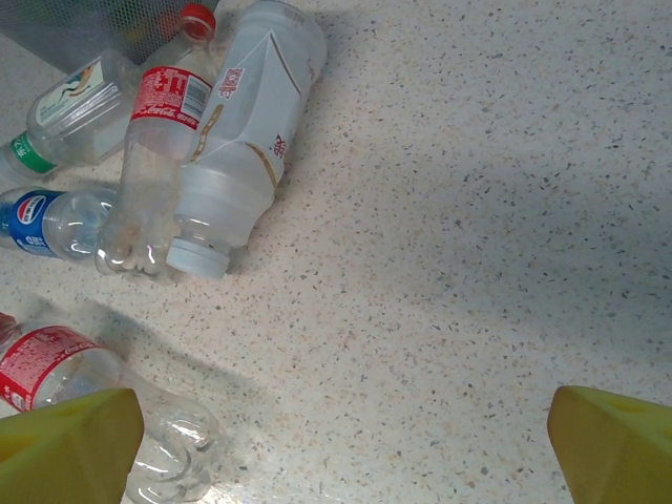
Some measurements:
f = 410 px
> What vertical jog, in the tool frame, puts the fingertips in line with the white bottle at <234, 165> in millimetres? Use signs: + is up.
+8
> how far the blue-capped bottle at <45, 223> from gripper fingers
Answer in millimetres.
317
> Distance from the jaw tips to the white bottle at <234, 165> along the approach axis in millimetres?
195
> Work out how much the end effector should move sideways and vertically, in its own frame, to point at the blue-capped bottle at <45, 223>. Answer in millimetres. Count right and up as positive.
-225, -42
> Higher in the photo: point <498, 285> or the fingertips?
point <498, 285>
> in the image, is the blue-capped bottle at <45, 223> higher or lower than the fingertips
higher
